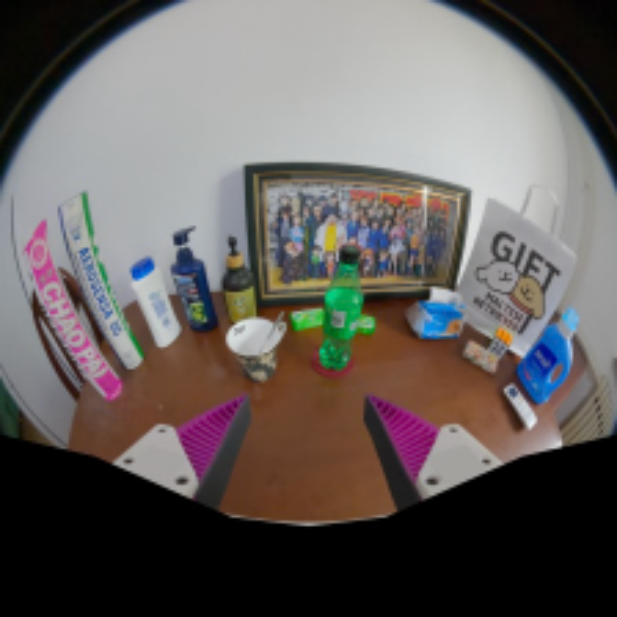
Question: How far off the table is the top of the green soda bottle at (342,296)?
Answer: Around 245 millimetres

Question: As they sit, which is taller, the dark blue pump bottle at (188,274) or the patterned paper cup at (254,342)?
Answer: The dark blue pump bottle

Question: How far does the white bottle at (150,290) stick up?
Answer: Around 199 millimetres

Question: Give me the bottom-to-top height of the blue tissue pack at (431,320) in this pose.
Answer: Around 78 millimetres

